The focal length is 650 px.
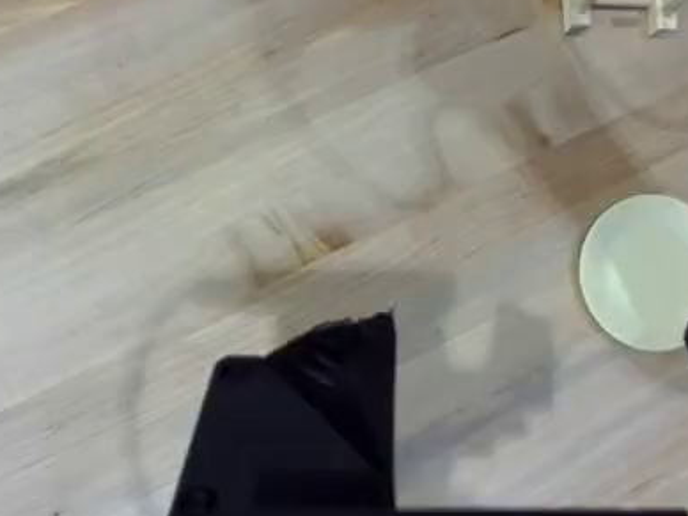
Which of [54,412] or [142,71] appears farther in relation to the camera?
[142,71]

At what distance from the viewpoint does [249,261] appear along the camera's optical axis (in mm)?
451

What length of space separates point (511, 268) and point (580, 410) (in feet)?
0.37

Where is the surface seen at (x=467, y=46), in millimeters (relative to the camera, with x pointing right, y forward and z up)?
(92, 476, 155)

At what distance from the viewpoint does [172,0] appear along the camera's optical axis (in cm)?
46.9

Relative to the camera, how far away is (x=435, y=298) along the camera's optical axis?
0.45 metres

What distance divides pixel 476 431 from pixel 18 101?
1.259 ft

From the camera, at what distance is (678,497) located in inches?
17.57

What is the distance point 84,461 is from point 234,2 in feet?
1.08

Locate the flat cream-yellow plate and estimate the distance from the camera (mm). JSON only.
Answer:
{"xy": [649, 272], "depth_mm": 460}

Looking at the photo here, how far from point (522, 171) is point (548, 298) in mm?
95

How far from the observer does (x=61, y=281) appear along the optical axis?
44.4 cm

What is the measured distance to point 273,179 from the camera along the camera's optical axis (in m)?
0.46

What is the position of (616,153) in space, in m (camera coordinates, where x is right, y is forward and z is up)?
(0.204, 0.473, 0.078)

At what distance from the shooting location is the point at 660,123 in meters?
0.48

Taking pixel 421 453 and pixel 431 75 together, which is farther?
pixel 431 75

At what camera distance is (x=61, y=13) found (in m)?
0.46
